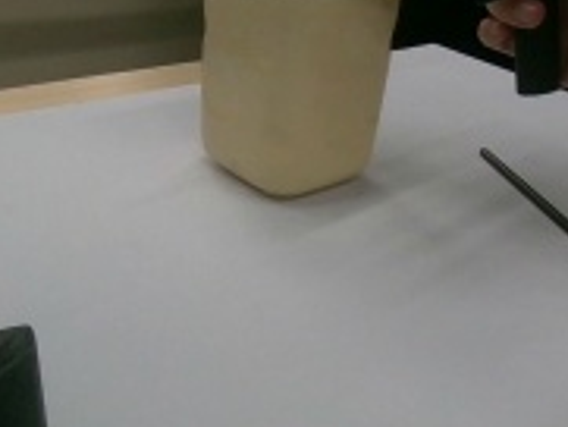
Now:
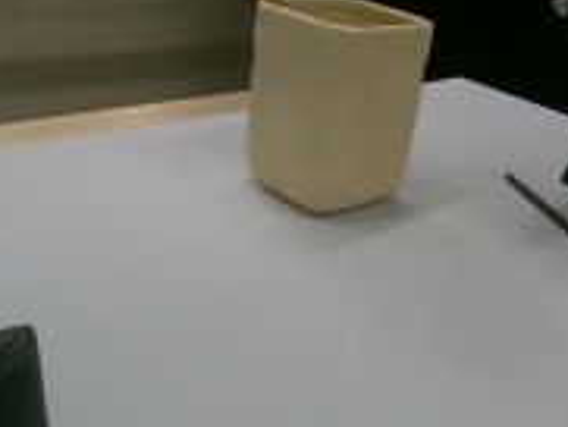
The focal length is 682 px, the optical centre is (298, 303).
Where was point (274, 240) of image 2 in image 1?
[230, 227]
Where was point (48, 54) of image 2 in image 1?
[5, 20]
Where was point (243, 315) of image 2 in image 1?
[192, 316]
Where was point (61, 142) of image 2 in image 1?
out of view
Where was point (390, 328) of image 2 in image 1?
[355, 326]
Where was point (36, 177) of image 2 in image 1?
out of view
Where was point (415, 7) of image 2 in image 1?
out of view
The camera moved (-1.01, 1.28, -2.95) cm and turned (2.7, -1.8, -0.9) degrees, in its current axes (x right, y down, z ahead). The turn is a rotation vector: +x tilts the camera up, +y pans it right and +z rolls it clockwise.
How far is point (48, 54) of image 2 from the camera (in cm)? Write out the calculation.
Match in image 1: (5, 20)
Lens distortion: small
Without the rotation = (5, 20) rotated by (-2.7, 1.8, 0.9) degrees = (39, 56)
Shift in x = 39 − 48 = -9 px, too small to triangulate
Estimated depth ≈ 151.3 cm
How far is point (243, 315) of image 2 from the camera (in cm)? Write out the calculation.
Match in image 1: (192, 316)
Lens distortion: small
Without the rotation = (192, 316) rotated by (-2.7, 1.8, 0.9) degrees = (213, 347)
Shift in y = 347 − 315 = 32 px
Pixels from centre = 347 − 303 = 44 px
Depth = (focal length × move down − pixels from centre × move ahead) ÷ shift = (682 × 1.28 − 44 × (-2.95)) ÷ 32 = (872.96 − (-129.8)) ÷ 32 = 1002.76 ÷ 32 = 31.3 cm
